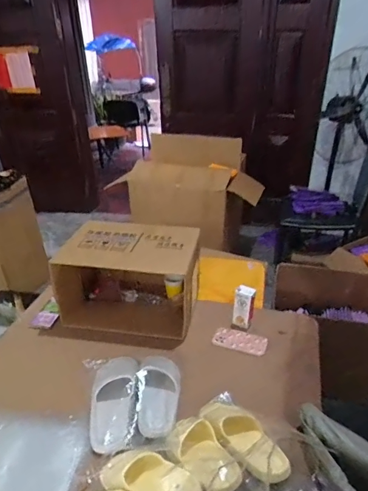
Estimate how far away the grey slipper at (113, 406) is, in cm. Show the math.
Opposite edges: (116, 357), (109, 455)
Physical size across the view ≈ 24.6 cm
Size in pixels = √((116 − 109)² + (455 − 357)²) = 98 px
Focal length ≈ 370 px
Distance from the camera = focal length × physical size / size in pixels = 370 × 24.6 / 98 = 92.9 cm
